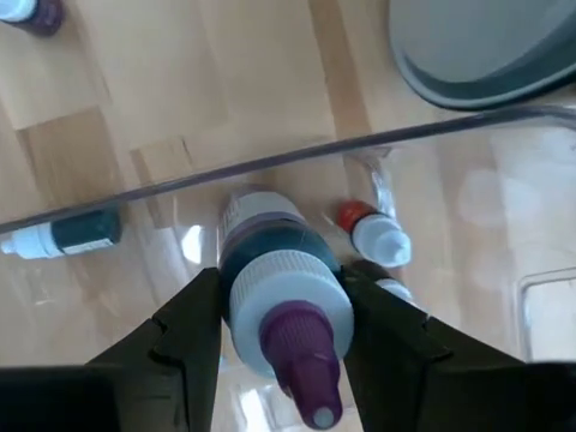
estimated width of the white cap at pixel (379, 239): 23 mm.
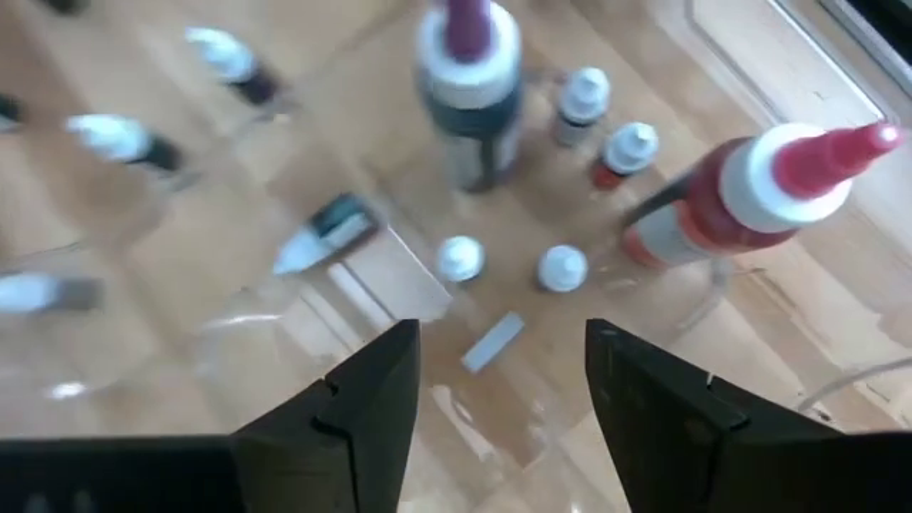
estimated width of the ribbed white cap at pixel (631, 144): 22 mm.
